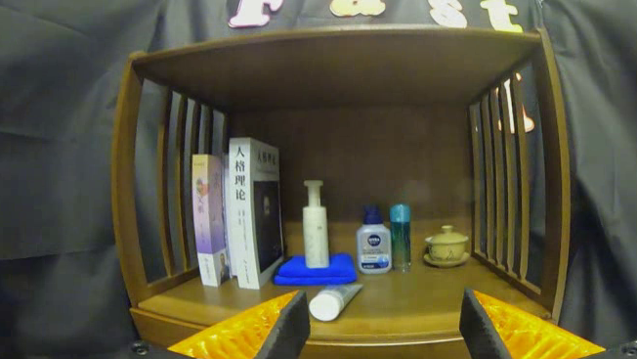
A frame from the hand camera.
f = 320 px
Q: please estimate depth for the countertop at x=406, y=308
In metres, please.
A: about 0.376 metres
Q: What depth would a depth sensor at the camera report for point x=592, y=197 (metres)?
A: about 0.745 metres
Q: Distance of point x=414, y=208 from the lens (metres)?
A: about 0.628 metres
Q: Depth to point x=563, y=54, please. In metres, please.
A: about 1.024 metres
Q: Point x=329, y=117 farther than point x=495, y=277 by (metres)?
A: about 0.231 metres
